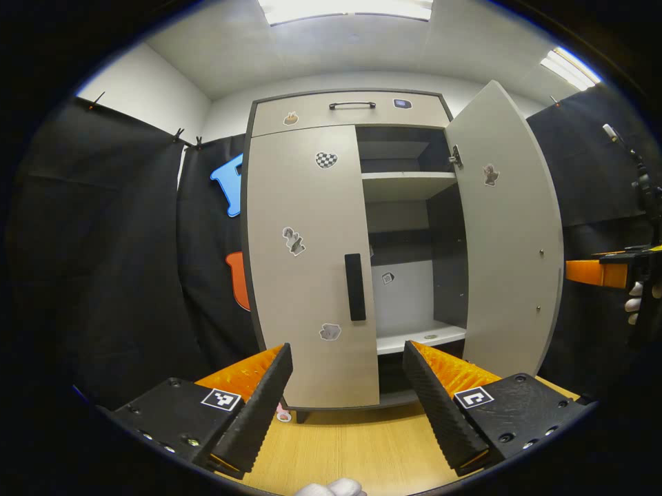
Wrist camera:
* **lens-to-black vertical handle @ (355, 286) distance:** 16 inches.
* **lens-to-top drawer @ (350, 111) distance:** 17 inches.
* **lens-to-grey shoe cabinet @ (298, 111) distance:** 18 inches.
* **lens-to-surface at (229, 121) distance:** 54 inches.
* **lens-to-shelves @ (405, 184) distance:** 20 inches.
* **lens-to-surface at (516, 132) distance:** 8 inches.
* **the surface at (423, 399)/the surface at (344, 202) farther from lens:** The surface at (344, 202).
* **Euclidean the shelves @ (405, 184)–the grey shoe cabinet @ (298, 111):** 14 inches.
